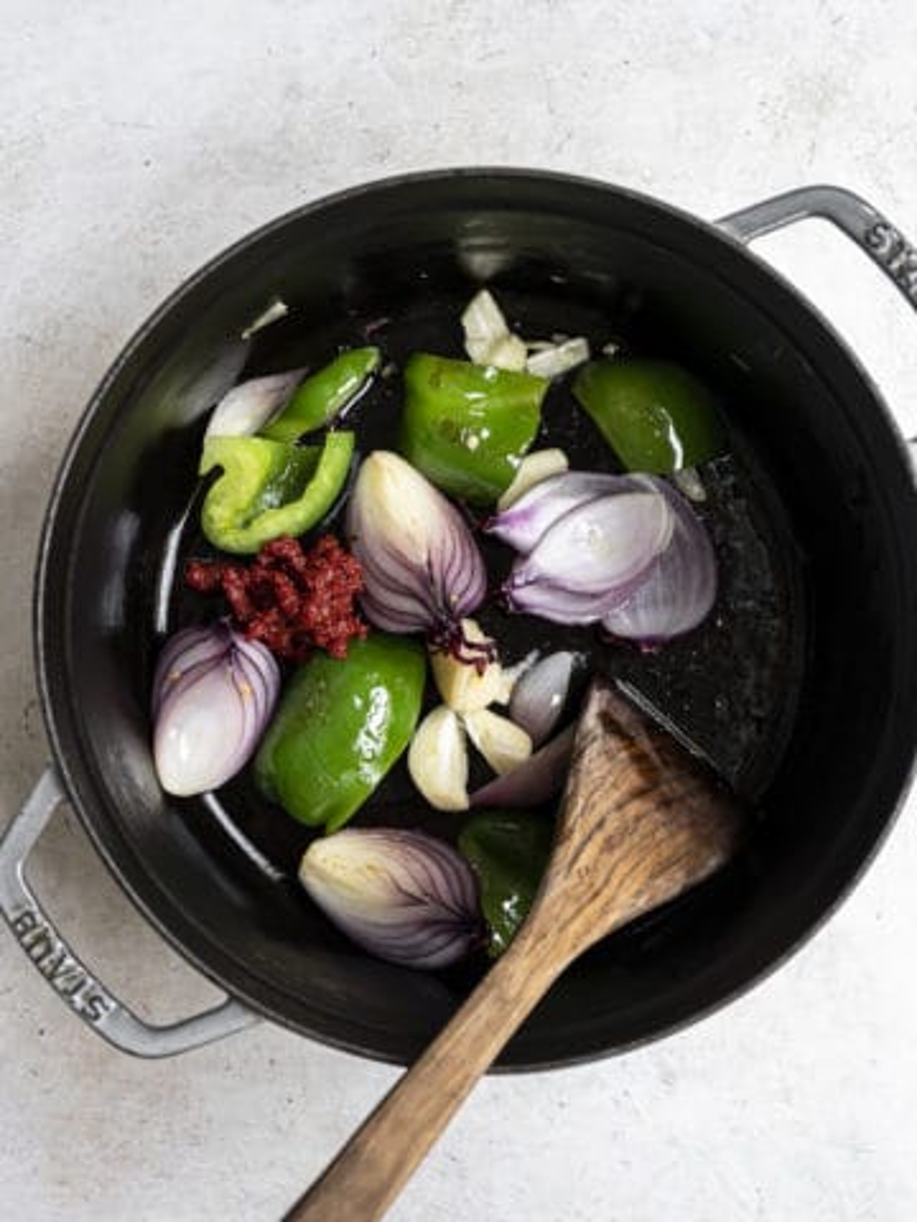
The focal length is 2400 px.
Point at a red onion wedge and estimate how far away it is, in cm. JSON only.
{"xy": [615, 558], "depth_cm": 71.8}
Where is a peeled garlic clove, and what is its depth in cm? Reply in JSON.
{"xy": [441, 759], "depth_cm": 72.0}
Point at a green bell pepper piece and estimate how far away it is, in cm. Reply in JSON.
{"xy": [342, 729], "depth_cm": 70.3}
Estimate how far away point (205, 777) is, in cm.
71.8
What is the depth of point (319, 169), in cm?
74.3
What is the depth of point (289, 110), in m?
0.745
